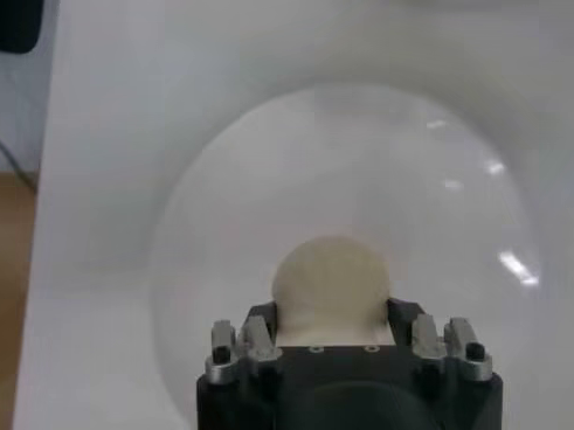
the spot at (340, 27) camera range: 0.310 meters
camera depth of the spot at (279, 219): 0.299 meters
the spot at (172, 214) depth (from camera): 0.273 meters
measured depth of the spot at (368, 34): 0.313 meters
